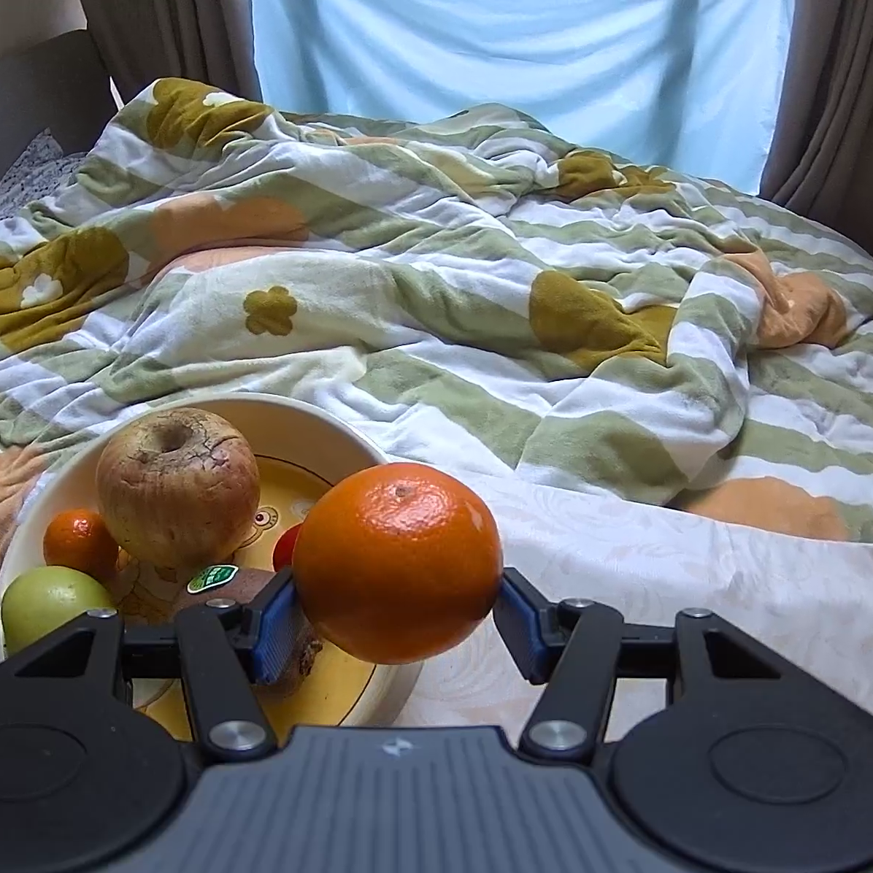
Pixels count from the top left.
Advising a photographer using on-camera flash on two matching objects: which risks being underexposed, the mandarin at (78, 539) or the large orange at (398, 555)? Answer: the mandarin
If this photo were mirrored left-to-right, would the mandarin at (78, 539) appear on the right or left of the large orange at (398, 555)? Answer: right
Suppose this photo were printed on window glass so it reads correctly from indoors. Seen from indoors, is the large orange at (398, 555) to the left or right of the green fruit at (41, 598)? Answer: right
